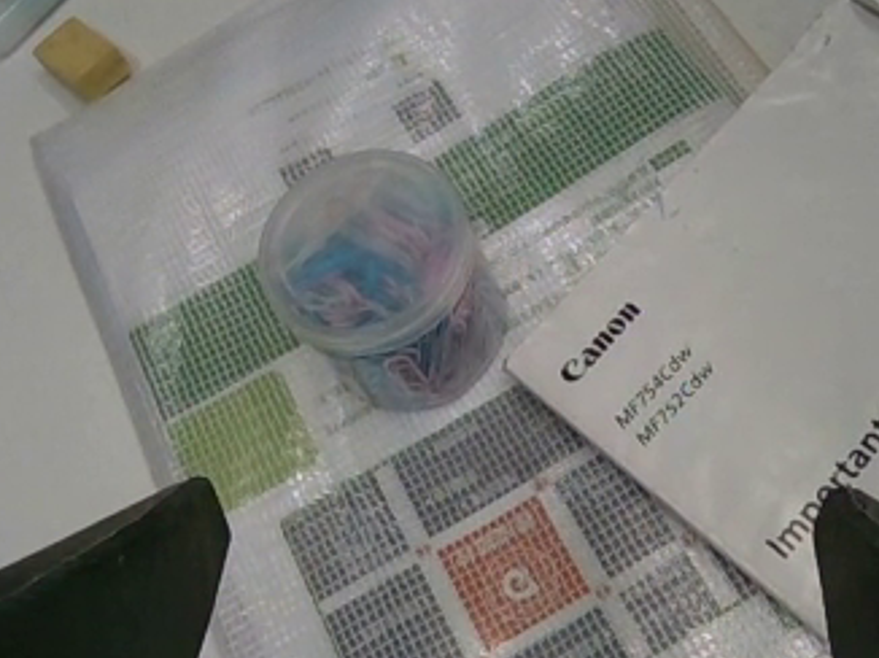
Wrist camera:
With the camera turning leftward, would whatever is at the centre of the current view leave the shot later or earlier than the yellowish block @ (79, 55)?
Earlier
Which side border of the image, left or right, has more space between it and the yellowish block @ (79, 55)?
Right
